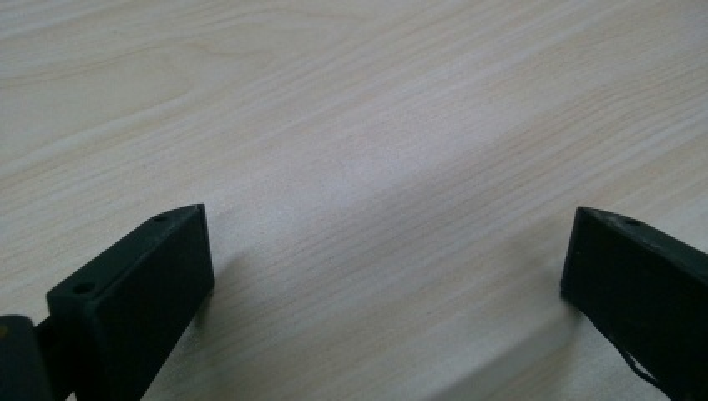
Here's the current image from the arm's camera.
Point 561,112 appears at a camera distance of 4.9 inches.
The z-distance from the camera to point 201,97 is 5.0 inches.
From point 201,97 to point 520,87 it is 4.5 inches.
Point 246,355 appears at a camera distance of 3.7 inches.
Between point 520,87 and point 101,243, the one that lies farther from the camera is point 520,87.
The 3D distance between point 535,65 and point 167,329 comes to 5.6 inches.
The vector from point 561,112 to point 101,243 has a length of 6.0 inches.
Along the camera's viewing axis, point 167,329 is 2.8 inches out.
